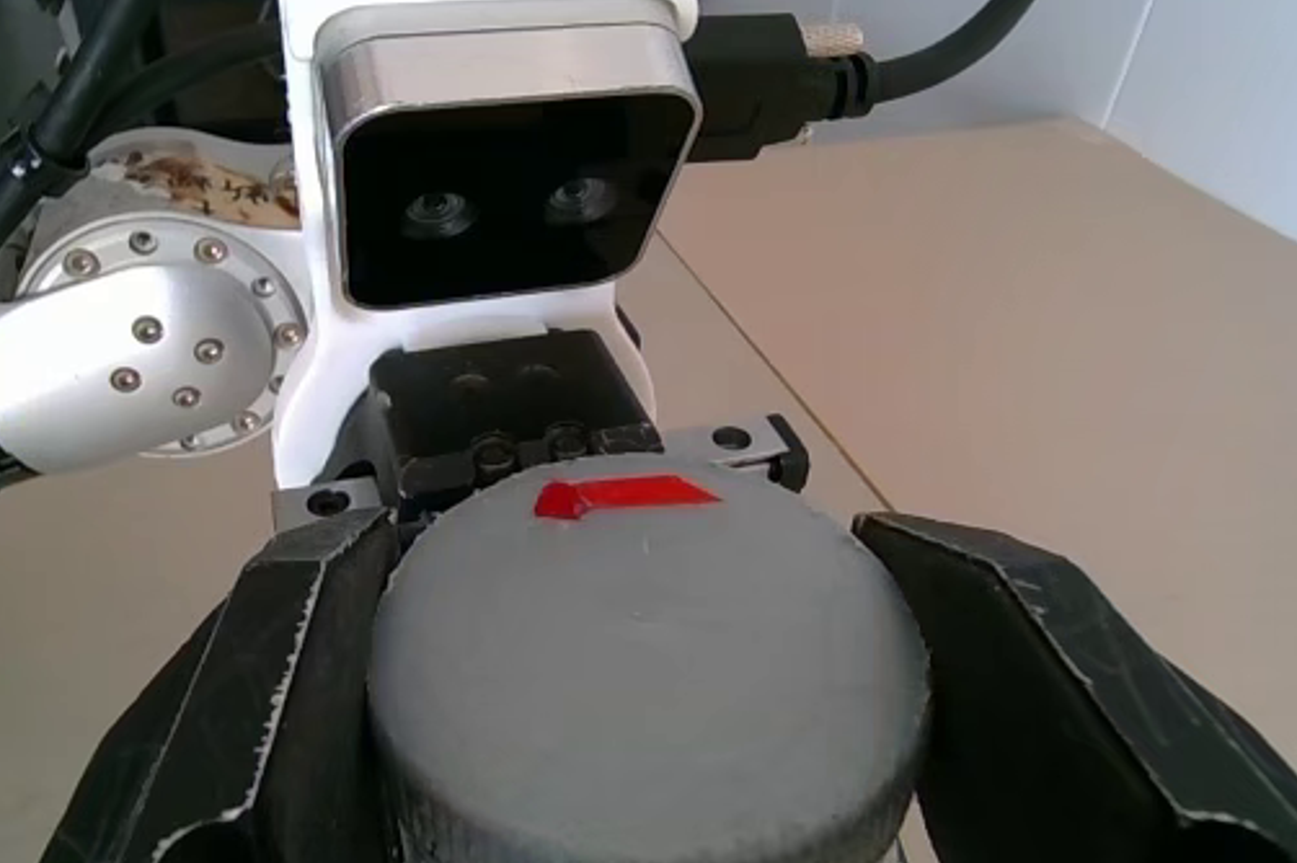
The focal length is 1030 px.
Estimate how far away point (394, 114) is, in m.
0.109
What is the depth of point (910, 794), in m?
0.076
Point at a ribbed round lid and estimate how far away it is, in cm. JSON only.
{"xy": [652, 711], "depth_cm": 7.7}
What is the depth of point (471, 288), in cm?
14.6
